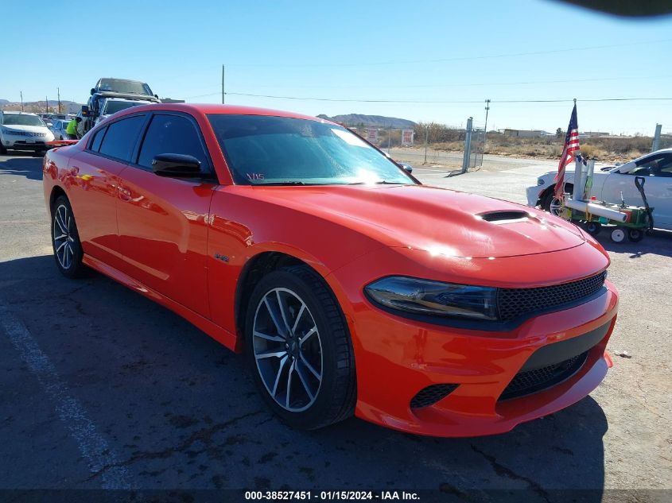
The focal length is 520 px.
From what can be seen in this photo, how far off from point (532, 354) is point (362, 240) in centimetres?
87

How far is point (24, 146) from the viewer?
19.2m

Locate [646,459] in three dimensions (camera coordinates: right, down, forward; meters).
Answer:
(1.53, 1.03, 2.56)

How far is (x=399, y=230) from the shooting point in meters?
2.42

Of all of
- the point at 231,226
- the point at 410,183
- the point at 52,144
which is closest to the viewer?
the point at 231,226

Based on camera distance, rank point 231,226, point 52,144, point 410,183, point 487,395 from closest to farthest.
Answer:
point 487,395
point 231,226
point 410,183
point 52,144

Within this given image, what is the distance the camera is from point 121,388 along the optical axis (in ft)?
9.98

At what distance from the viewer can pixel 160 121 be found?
394 centimetres

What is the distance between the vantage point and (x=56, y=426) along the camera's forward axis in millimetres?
2641

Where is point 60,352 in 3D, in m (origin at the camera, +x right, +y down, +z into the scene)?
(-1.85, 0.68, 3.48)

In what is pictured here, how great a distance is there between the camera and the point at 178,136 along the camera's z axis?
366 cm

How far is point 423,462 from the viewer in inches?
97.1

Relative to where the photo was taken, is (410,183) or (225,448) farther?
(410,183)

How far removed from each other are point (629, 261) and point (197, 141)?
6167mm

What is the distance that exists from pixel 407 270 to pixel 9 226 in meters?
7.18

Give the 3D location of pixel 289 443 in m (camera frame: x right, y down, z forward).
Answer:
(-0.23, 0.95, 2.57)

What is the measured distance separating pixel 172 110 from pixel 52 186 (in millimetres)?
2189

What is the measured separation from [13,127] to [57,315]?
18.4 meters

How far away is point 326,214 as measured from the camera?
8.42ft

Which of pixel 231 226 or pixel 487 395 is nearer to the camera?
pixel 487 395

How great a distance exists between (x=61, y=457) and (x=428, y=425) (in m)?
1.69

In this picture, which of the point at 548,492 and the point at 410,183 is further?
the point at 410,183

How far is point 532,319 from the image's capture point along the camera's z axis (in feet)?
7.29
